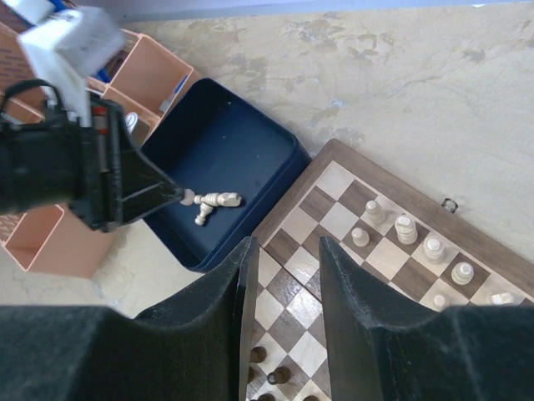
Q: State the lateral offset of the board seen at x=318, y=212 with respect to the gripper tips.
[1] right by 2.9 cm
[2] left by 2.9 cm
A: 1
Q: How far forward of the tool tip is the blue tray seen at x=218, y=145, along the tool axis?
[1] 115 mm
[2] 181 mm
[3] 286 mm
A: 3
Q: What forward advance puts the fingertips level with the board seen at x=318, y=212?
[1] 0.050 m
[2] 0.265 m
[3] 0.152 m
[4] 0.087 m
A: 3
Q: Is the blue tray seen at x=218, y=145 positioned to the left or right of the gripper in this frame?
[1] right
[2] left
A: 2
